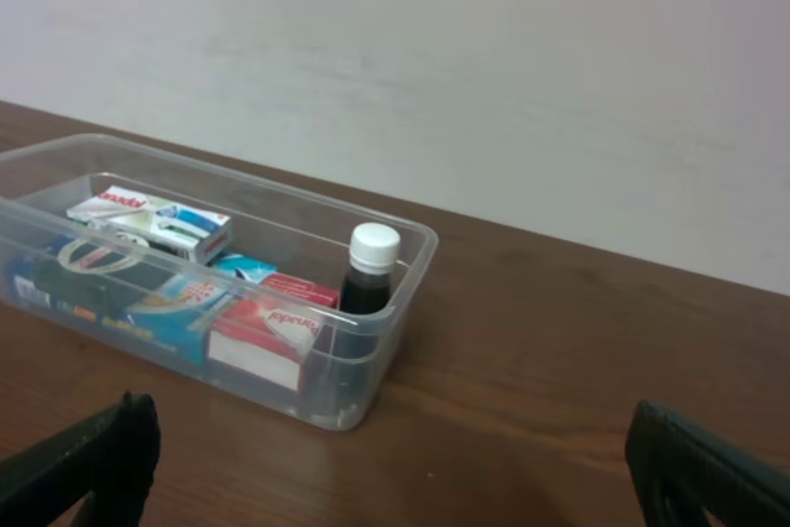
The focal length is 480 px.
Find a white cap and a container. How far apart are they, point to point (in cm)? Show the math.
White cap: pixel (375, 239), depth ≈ 28.2 cm
Container: pixel (10, 218), depth ≈ 29.9 cm
Gap across the image ≈ 23.3 cm
Depth gap = 29.9 - 28.2 = 1.7 cm
Total distance = sqrt(gap across the image^2 + depth gap^2) = sqrt(23.3^2 + 1.7^2) = 23.4 cm
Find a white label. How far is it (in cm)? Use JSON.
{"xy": [27, 292], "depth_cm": 33.5}
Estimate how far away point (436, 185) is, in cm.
60.8
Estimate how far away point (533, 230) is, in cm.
60.0
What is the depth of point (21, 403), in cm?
28.5
